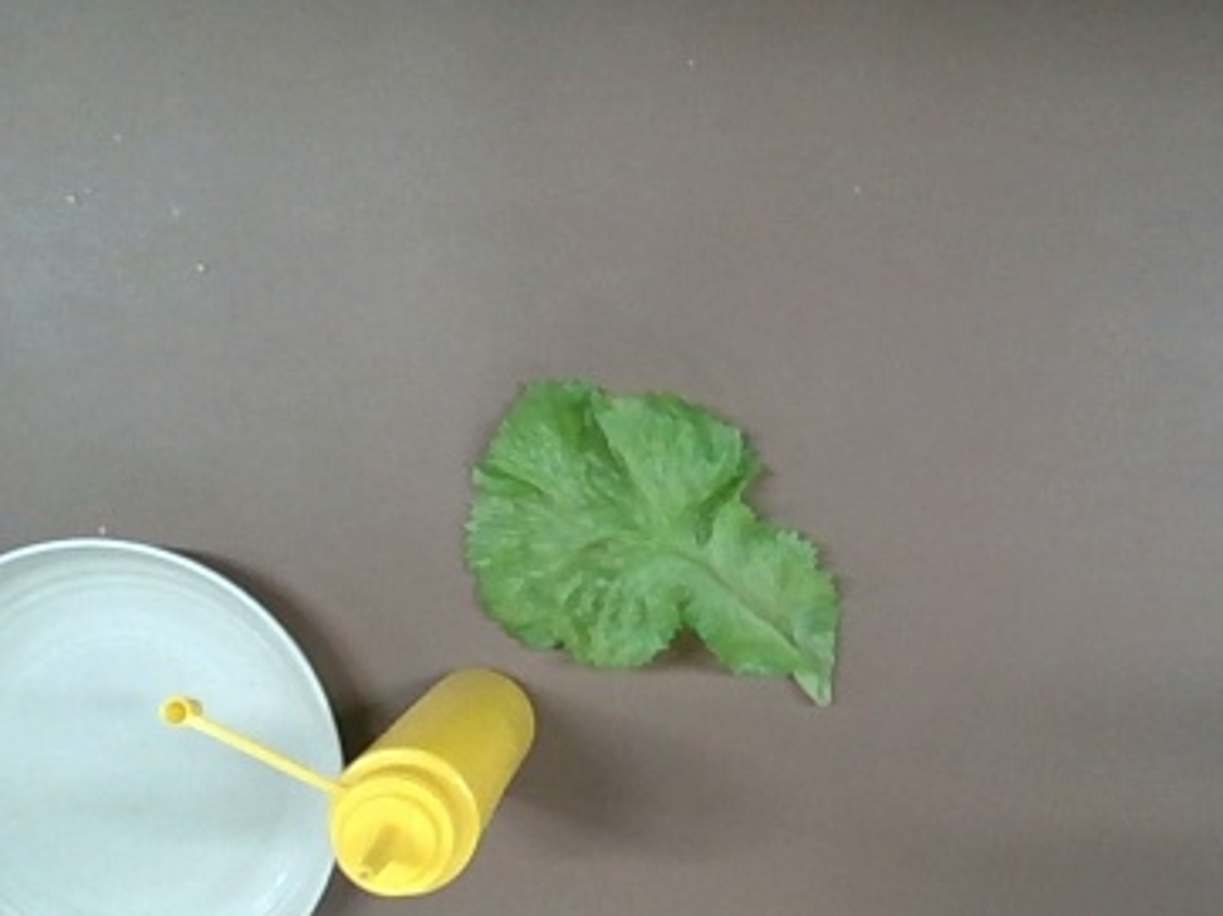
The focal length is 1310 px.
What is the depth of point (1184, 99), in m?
0.514
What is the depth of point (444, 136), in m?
0.521
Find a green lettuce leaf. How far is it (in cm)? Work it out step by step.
Pixel: (619, 539)
Edge pixels: (475, 504), (818, 563)
Size in pixels = √((818 − 475)² + (563 − 504)²) = 348 px
True size ≈ 14.2 cm
Depth = focal length × true size / size in pixels = 1310 × 14.2 / 348 = 53.5 cm
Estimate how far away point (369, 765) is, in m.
0.411
